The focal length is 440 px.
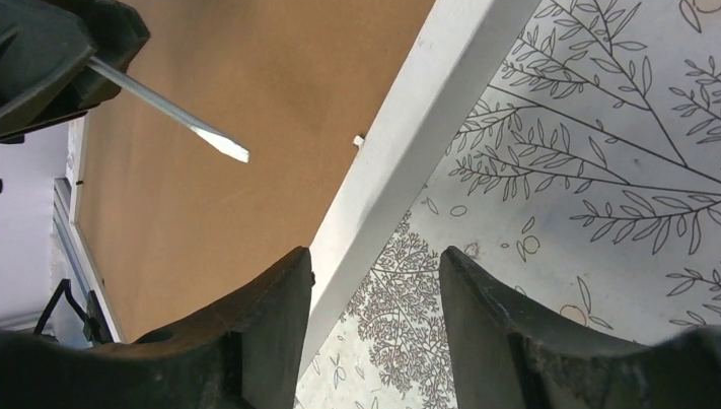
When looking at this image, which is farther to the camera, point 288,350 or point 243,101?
point 243,101

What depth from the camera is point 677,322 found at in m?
0.118

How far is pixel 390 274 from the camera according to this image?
0.639 ft

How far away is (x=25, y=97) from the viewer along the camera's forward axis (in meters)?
0.176

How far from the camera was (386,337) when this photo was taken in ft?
0.658

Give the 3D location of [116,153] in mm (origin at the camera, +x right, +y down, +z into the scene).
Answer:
(-208, -43, 380)

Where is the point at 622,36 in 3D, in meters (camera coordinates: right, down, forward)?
(0.074, -0.048, 0.120)

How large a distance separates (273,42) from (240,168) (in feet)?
0.224

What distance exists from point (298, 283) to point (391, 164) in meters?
0.055

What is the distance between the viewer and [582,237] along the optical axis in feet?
0.441

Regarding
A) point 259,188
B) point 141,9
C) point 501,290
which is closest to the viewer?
point 501,290

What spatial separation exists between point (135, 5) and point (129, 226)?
175 millimetres

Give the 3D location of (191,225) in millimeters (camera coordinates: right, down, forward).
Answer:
(-109, 14, 287)

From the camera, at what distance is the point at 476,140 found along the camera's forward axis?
157 millimetres

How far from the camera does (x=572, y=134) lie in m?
0.133

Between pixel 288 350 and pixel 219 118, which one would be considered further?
pixel 219 118

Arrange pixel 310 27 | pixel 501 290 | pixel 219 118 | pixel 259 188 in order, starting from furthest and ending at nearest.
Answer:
pixel 219 118 > pixel 259 188 > pixel 310 27 > pixel 501 290

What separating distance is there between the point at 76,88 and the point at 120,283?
0.832ft

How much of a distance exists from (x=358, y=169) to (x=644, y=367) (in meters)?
0.133

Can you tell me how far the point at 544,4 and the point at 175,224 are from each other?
262 millimetres

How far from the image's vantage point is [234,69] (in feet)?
0.748

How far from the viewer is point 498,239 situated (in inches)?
6.11

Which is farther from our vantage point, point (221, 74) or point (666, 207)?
point (221, 74)
